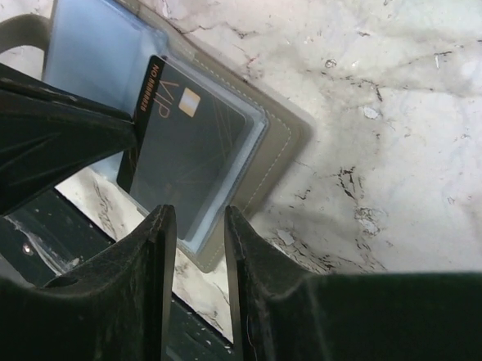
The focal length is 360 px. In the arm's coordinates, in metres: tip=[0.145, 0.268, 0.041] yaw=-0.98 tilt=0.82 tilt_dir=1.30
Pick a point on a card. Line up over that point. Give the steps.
Card: at (190, 153)
Spot straight below the gripper: (232, 193)
Error right in the picture ≈ -0.022 m
Error up in the picture ≈ 0.018 m
Picture right, in the arm's axes = (cos(yaw), sin(yaw)) = (cos(-0.98), sin(-0.98)) = (0.557, -0.830)
Picture up, in the arm's axes = (-sin(yaw), cos(yaw)) = (0.830, 0.557)
Move = error right × picture right + error up × picture up = -0.022 × (0.557, -0.830) + 0.018 × (0.830, 0.557) = (0.003, 0.028) m
New position = tip + move = (0.145, 0.268) + (0.003, 0.028) = (0.148, 0.296) m
Length of the move = √(0.003² + 0.028²) = 0.028 m
Lined up already (within 0.02 m)? 0.028 ≥ 0.02, so no
